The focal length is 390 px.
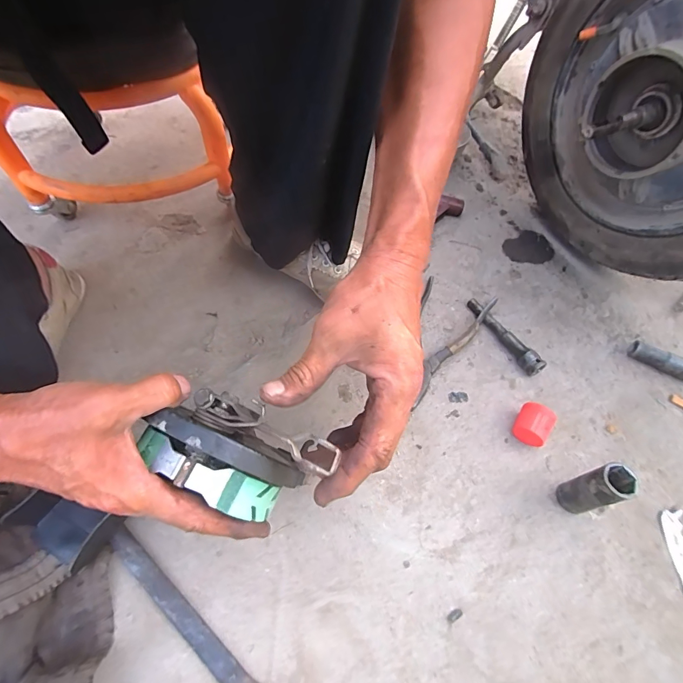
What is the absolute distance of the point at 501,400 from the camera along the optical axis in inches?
17.34

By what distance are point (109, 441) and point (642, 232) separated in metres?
0.606

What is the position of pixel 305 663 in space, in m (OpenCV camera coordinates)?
(-0.028, 0.256, 0.312)

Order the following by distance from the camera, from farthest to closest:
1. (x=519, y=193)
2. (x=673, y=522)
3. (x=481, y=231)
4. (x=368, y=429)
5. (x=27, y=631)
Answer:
(x=519, y=193), (x=481, y=231), (x=673, y=522), (x=27, y=631), (x=368, y=429)

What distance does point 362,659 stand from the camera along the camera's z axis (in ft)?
1.030

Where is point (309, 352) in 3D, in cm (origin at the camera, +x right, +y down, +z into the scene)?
(-2.0, 0.6, 24.6)

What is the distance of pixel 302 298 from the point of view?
511 millimetres

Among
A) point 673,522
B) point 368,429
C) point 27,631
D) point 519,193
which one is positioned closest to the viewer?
point 368,429

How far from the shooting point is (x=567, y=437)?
0.422 metres

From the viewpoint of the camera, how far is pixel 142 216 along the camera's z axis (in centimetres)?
55.7

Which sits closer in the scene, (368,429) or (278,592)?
(368,429)

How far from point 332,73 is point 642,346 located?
1.570 feet

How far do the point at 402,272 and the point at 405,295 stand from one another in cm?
1.6

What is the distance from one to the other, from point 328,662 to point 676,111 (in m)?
0.615

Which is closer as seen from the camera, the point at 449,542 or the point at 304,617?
the point at 304,617

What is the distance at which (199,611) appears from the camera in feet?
1.065

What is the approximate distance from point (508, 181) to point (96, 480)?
73.9cm

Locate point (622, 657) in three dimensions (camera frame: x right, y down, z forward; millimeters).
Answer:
(236, 265, 322)

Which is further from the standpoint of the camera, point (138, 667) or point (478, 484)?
point (478, 484)

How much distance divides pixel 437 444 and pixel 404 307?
0.211m

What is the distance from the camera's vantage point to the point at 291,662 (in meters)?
0.312

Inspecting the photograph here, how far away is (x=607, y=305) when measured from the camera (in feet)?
1.735

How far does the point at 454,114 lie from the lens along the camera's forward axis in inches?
10.34
